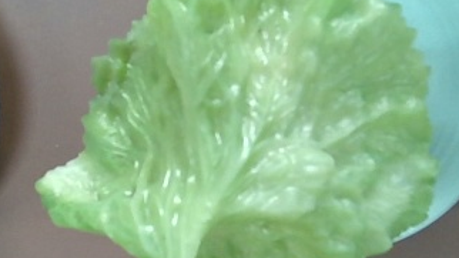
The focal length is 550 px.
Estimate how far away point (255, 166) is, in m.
0.139
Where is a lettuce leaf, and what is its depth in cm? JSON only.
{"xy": [244, 110], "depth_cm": 14.1}
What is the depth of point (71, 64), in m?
0.354
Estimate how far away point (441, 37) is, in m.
0.339
